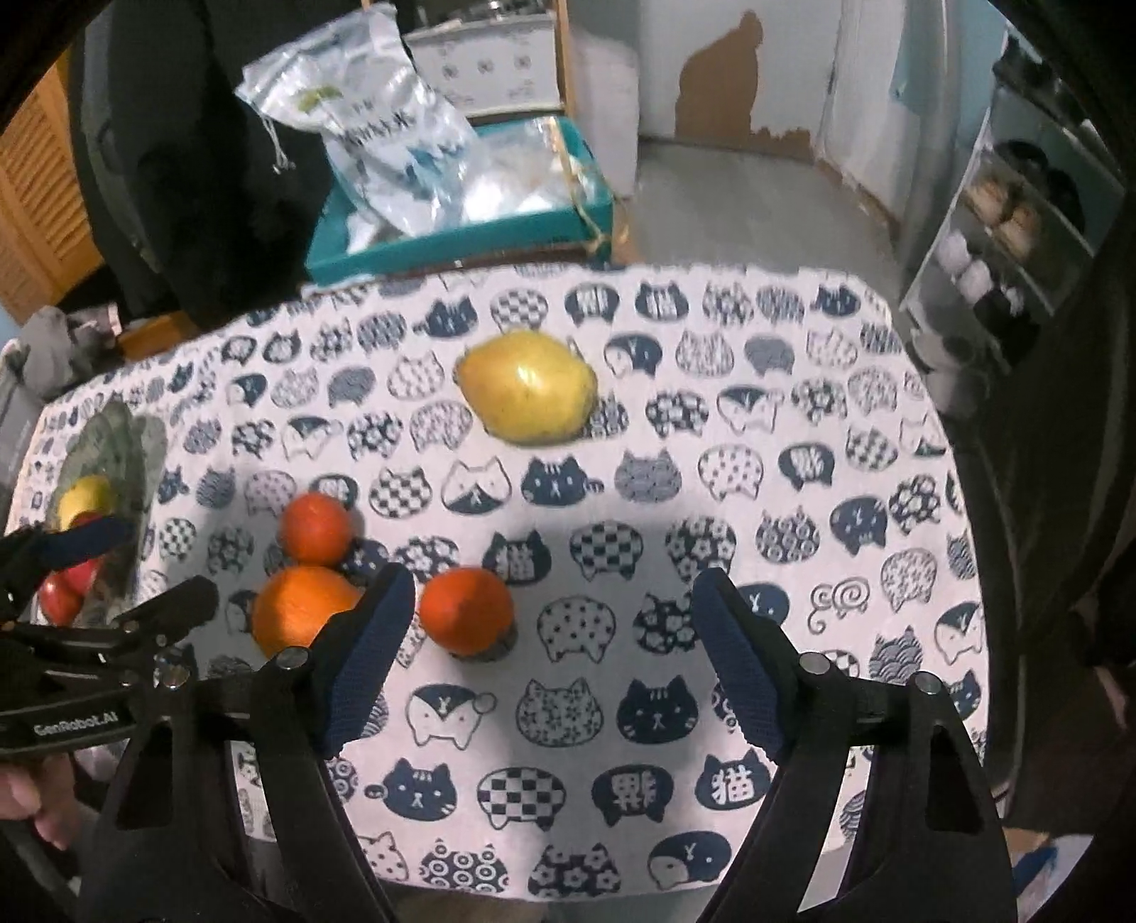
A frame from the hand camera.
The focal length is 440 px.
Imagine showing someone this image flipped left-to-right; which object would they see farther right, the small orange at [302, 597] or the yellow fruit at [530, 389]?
the small orange
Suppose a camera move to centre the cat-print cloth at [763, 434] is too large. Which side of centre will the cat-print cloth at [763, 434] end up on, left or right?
left
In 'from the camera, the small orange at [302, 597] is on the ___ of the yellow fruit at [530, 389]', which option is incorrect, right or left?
right
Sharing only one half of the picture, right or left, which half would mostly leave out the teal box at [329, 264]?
right
